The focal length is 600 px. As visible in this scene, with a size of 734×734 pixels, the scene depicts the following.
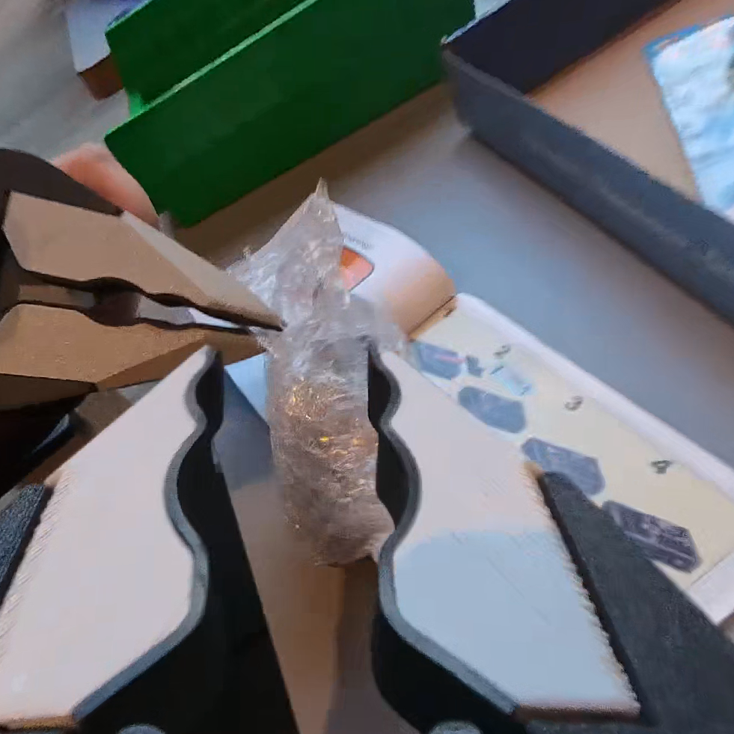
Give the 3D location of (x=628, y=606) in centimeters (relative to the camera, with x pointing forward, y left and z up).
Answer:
(7.6, -3.2, -3.0)

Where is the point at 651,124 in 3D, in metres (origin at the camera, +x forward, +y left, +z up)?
(0.377, -0.158, 0.135)

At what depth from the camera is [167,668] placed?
0.063 m

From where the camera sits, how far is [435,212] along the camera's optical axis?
1.332 feet

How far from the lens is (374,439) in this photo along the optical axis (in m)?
0.188

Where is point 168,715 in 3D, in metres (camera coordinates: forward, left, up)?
(0.065, 0.023, -0.041)

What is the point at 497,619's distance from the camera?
72 mm

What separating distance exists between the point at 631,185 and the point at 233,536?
32.5 cm

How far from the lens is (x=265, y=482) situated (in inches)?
12.89

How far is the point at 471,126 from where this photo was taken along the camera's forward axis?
1.398 ft

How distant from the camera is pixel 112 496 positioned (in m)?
0.085

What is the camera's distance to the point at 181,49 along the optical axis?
586 mm

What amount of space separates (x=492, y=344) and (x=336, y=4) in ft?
0.848

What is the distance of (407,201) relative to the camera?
0.423 meters
